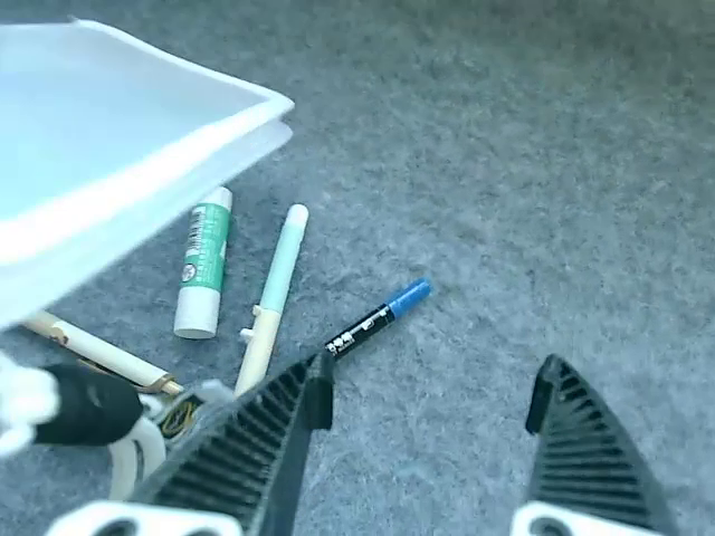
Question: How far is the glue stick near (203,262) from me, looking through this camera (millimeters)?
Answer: 252 millimeters

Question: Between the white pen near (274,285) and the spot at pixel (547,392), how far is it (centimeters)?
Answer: 16.8 centimeters

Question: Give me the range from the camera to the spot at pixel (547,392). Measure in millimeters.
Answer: 113 millimeters

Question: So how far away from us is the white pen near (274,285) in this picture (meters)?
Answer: 0.254 meters

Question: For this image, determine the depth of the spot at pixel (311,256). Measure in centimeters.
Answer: 27.2 centimeters

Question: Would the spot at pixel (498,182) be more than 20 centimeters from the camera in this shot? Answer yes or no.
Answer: yes

